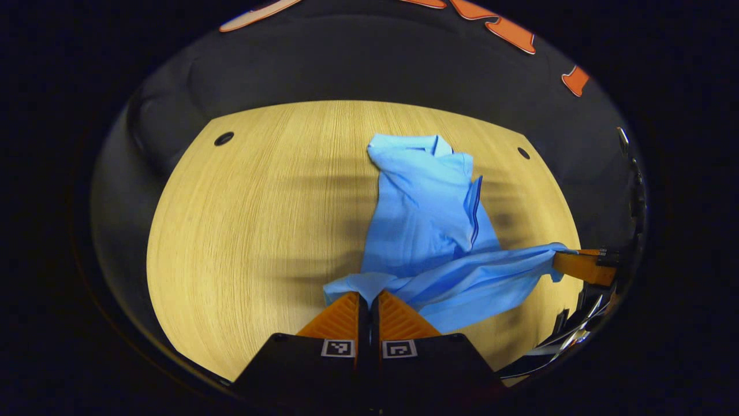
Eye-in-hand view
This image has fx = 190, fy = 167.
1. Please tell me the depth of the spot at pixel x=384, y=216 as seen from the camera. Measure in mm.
267 mm
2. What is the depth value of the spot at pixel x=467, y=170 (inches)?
12.5 in
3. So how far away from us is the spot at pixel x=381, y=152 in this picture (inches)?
12.6 in
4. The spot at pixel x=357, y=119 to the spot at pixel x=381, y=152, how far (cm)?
15.7 cm
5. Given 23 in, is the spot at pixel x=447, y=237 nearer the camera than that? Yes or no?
yes
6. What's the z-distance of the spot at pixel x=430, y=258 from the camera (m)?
0.235 m
